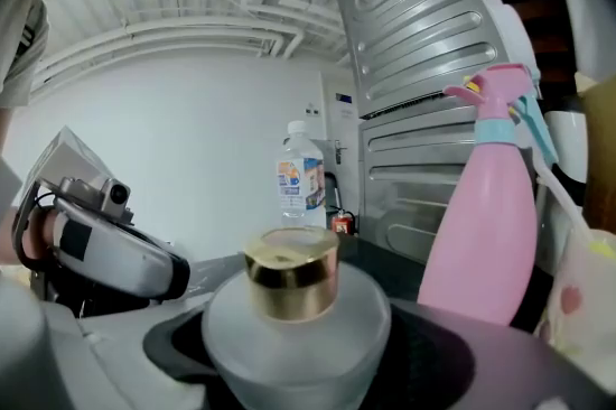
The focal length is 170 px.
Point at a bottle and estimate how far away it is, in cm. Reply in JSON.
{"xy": [300, 165], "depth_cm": 23.0}
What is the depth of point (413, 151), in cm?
39.7
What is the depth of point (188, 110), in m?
1.38
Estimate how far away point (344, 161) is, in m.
2.30
